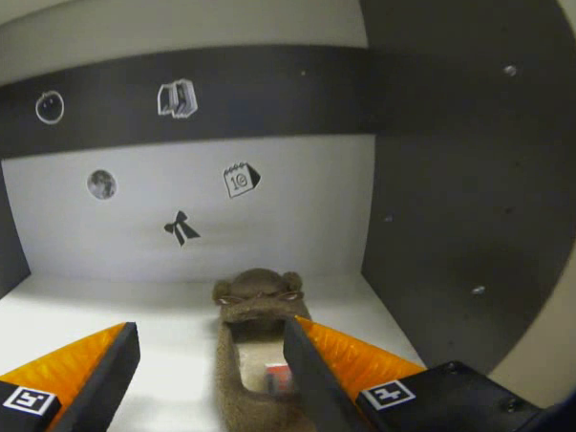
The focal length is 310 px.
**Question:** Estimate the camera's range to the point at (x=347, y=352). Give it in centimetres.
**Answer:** 11.4 centimetres

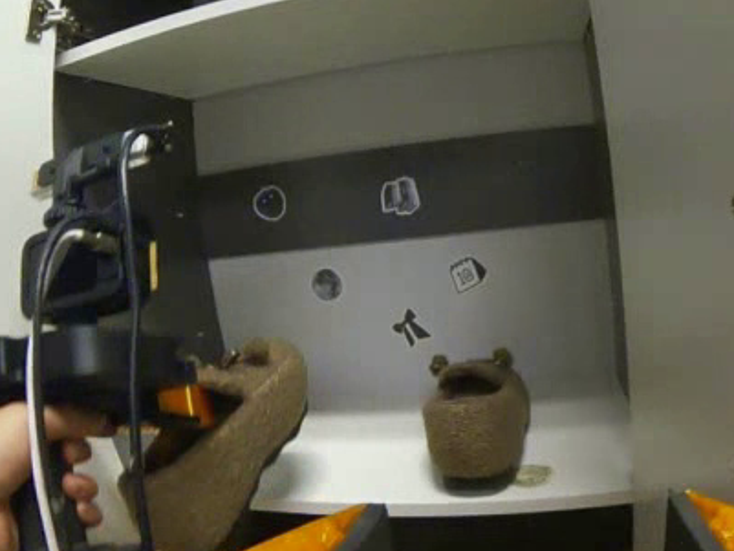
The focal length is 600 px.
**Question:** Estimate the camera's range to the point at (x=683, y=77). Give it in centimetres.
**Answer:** 17.6 centimetres

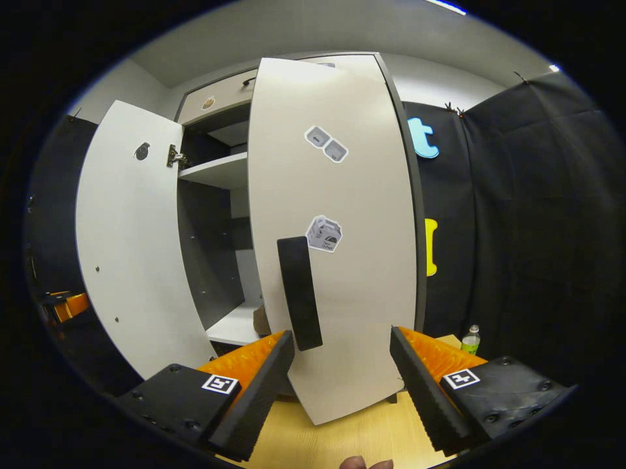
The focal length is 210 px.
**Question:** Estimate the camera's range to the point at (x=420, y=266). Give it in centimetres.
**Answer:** 32.9 centimetres

